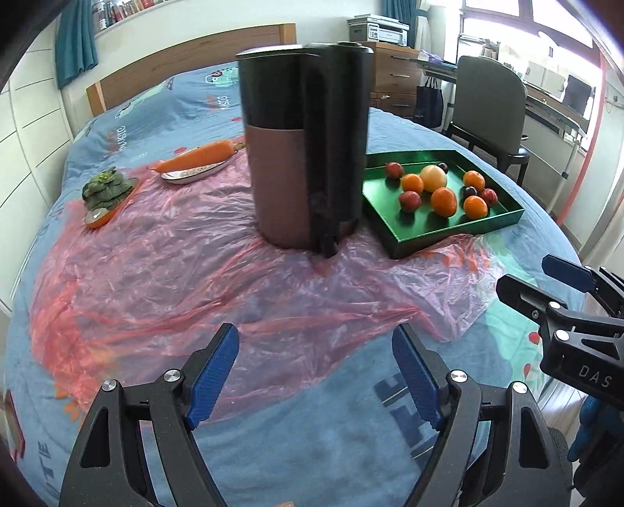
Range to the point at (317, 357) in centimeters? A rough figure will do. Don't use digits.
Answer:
twenty-one centimetres
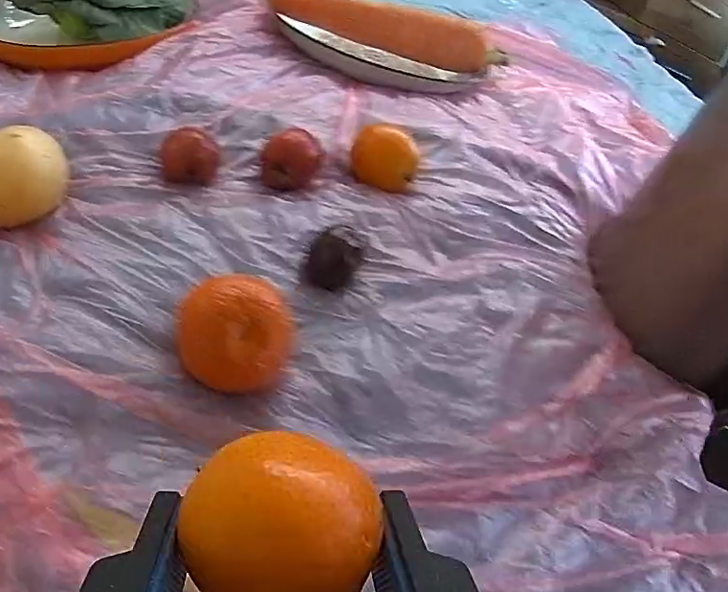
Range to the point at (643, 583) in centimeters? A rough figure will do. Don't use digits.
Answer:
twenty-one centimetres
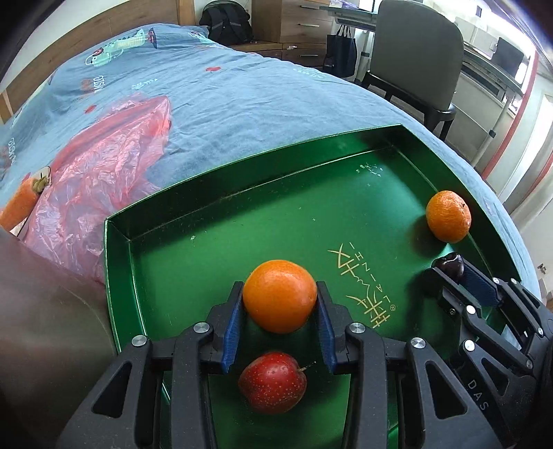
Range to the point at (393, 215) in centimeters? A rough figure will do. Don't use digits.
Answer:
sixteen centimetres
